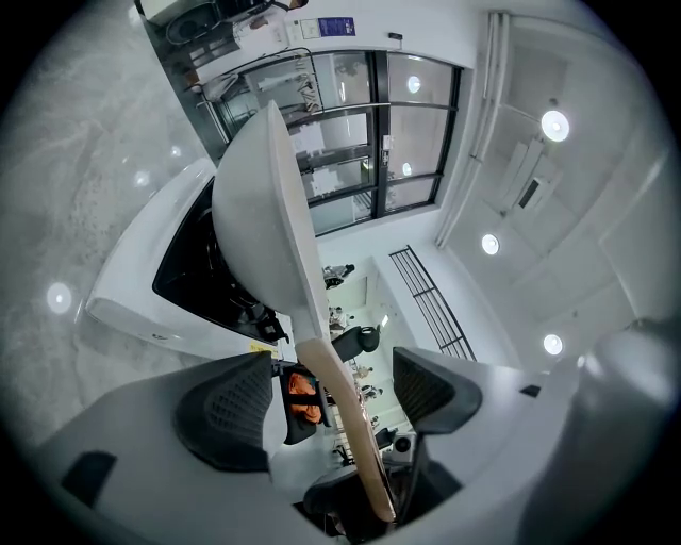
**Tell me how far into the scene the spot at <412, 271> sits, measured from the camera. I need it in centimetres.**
407.7

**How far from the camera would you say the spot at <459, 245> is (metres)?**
3.820

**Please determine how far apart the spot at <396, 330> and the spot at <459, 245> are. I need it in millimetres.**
2963

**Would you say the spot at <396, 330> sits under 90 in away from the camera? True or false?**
False

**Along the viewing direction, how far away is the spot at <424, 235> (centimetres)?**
424.0

